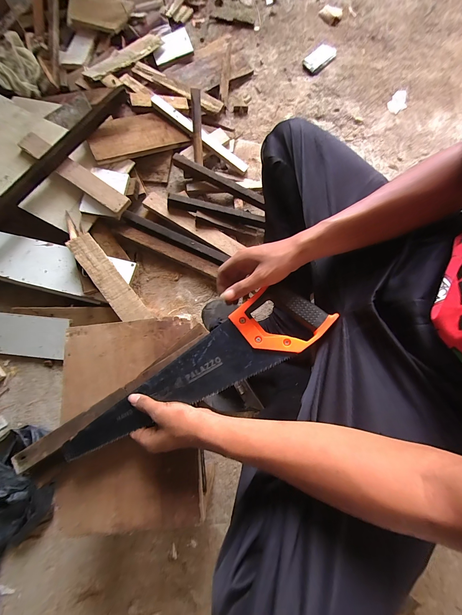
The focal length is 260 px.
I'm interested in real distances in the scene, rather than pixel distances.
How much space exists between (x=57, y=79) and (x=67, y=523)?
4.119ft

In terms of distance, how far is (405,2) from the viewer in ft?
3.234

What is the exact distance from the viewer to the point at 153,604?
21.02 inches

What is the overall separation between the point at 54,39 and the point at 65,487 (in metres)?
1.357

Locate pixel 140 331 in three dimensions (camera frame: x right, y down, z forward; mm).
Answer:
(-158, 41, 451)

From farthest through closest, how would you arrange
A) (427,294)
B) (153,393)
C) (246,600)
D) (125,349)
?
(125,349) → (153,393) → (427,294) → (246,600)

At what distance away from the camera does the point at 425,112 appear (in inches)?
33.69

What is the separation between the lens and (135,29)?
92.4cm

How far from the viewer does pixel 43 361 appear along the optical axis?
64.9 cm

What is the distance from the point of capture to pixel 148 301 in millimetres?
697

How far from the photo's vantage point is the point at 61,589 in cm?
54.5

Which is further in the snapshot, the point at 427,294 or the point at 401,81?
the point at 401,81

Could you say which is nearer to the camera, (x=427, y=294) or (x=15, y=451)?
(x=427, y=294)

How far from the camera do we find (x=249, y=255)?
37.3cm

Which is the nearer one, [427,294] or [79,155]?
[427,294]

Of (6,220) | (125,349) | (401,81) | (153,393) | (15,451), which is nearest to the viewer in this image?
(153,393)

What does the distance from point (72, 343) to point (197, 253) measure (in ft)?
1.220

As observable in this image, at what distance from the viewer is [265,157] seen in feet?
1.667

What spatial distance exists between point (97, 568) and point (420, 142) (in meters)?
1.444

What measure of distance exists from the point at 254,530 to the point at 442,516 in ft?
0.653

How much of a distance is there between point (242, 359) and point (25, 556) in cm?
67.4

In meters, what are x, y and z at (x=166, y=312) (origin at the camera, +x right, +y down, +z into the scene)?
(-0.172, 0.014, 0.679)

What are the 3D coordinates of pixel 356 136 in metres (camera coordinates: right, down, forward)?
(0.416, -0.571, 0.856)
